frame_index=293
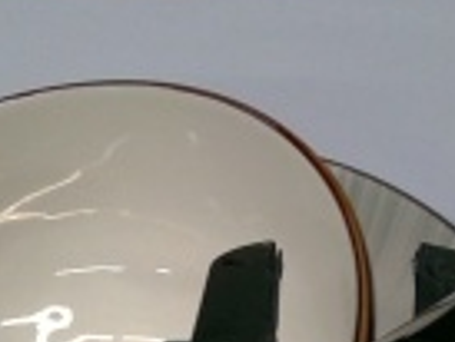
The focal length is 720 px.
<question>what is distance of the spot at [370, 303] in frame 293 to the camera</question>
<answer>87 millimeters</answer>
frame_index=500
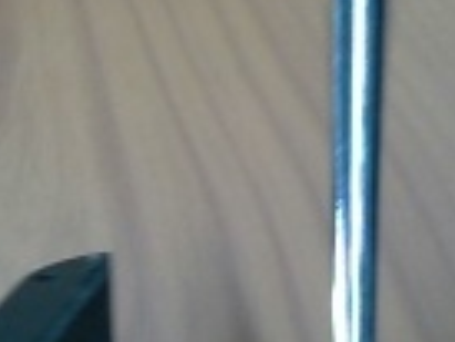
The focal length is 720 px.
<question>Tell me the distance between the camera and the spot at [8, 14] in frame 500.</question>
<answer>163 millimeters</answer>
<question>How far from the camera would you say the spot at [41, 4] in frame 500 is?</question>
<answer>163 millimeters</answer>
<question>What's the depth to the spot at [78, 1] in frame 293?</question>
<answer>326 millimeters</answer>
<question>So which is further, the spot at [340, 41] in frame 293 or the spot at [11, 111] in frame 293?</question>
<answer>the spot at [340, 41] in frame 293</answer>
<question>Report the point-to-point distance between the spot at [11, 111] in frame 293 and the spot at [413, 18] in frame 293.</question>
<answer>170 millimeters</answer>
